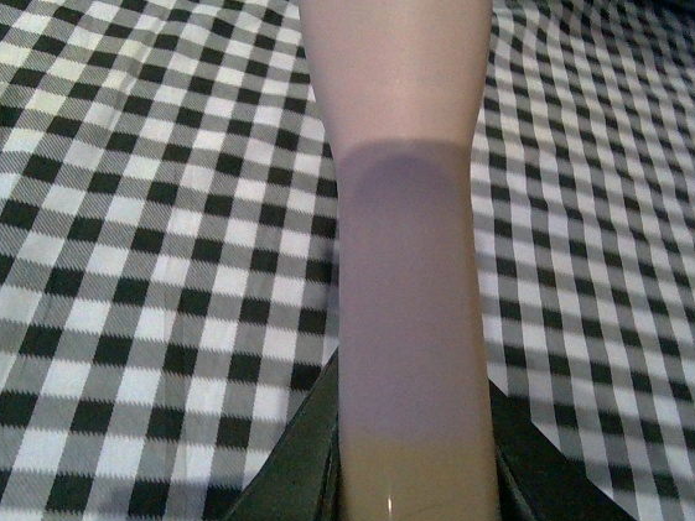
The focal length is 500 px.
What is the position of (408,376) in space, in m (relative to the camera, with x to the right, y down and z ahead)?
(0.009, 0.017, 0.071)

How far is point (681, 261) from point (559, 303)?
0.306ft

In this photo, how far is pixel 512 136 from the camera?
261mm

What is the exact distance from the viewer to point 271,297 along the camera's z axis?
0.174m

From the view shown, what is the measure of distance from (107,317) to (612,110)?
0.310m

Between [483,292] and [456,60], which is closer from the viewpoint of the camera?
[456,60]

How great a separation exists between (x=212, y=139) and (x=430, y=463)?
0.548ft

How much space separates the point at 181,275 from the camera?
0.169m

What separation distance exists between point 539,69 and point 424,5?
0.826ft

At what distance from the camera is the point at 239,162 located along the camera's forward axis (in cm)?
19.9

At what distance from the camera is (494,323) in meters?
0.198

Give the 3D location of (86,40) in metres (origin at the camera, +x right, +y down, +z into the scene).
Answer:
(-0.111, -0.093, 0.207)

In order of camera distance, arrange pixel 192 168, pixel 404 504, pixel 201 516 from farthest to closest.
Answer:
1. pixel 192 168
2. pixel 201 516
3. pixel 404 504

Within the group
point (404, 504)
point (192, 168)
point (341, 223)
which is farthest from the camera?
point (192, 168)

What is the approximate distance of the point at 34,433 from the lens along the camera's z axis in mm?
135

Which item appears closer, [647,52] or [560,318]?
[560,318]

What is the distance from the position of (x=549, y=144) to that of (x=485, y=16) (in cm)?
19.3

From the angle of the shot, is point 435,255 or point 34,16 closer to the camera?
point 435,255

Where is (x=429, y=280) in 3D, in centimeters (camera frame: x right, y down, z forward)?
(1.3, 0.3, 7.6)

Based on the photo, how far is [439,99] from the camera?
0.085 meters

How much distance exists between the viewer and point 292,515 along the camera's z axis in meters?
0.061

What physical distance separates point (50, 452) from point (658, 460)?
0.693 feet

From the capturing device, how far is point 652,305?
0.231 metres
